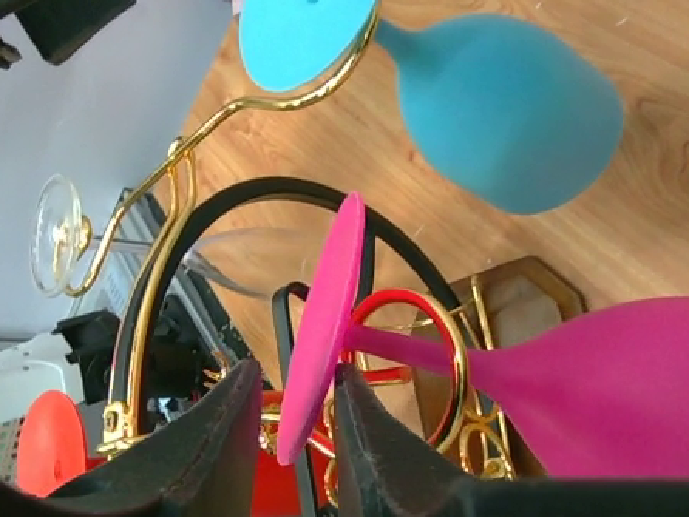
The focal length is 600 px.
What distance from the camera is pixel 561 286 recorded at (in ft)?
1.29

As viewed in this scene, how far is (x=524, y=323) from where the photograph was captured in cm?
39.8

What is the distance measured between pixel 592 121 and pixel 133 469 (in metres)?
0.27

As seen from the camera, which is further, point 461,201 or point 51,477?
point 461,201

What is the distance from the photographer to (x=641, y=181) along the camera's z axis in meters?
0.38

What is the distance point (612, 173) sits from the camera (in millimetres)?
390

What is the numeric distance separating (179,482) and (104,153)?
2.622 ft

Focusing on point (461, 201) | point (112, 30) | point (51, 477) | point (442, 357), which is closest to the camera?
point (442, 357)

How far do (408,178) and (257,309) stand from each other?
0.22 meters

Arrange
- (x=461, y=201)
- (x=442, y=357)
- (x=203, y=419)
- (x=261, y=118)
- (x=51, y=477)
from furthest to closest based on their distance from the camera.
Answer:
(x=261, y=118)
(x=461, y=201)
(x=51, y=477)
(x=442, y=357)
(x=203, y=419)

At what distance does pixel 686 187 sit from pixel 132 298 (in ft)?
1.04

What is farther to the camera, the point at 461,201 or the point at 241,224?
the point at 241,224

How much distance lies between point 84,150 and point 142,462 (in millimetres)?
782

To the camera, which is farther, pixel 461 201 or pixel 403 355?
pixel 461 201

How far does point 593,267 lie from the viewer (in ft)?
1.28

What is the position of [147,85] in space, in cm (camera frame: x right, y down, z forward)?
(-25.1, -22.0, 77.0)

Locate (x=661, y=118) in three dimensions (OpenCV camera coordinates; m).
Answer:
(0.192, -0.085, 0.375)

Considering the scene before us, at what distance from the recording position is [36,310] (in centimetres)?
88.7

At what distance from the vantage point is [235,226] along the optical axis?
65.8cm

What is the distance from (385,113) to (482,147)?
0.28 meters

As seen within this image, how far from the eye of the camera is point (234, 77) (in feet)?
2.26

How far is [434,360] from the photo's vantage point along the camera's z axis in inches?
6.42

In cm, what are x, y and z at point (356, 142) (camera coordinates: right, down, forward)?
(1.0, -10.3, 54.7)
